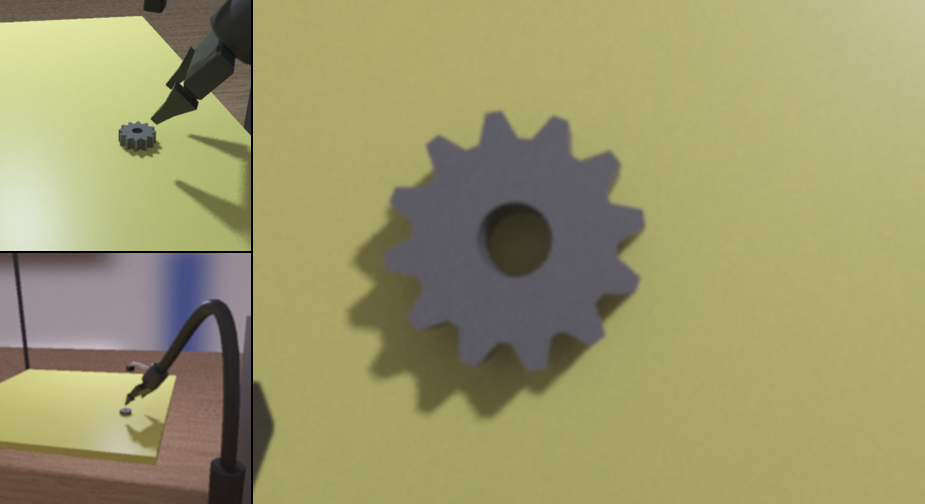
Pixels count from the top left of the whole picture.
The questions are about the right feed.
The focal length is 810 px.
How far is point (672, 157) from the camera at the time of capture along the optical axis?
0.17 m

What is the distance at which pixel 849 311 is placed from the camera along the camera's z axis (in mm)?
169

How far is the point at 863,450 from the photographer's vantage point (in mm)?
167

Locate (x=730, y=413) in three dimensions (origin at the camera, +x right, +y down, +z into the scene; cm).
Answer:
(3.0, 3.3, 16.8)

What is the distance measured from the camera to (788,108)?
0.565 feet

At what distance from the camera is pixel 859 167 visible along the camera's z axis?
0.17m

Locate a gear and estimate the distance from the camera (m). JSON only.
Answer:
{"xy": [470, 225], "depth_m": 0.155}

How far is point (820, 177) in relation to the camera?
17.1cm

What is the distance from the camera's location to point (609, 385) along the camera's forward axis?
169 mm

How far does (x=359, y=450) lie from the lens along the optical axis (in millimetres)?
170
